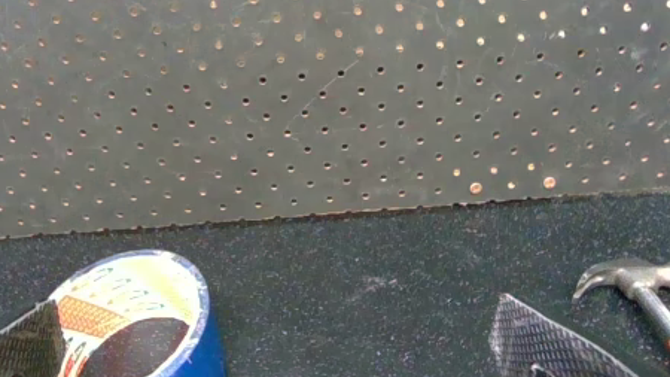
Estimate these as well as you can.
Does the distance from the fingertips to the hammer at pixel [645, 291], in a straight line, come to more than 480 mm? Write 1 for yes and 0 for no.
0
Are the fingers to the right of the blue tape roll at pixel [133, 327]? Write 1 for yes and 0 for no.
1
gripper goes 52 mm forward, fingertips past the blue tape roll at pixel [133, 327]? Write 1 for yes and 0 for no.
0
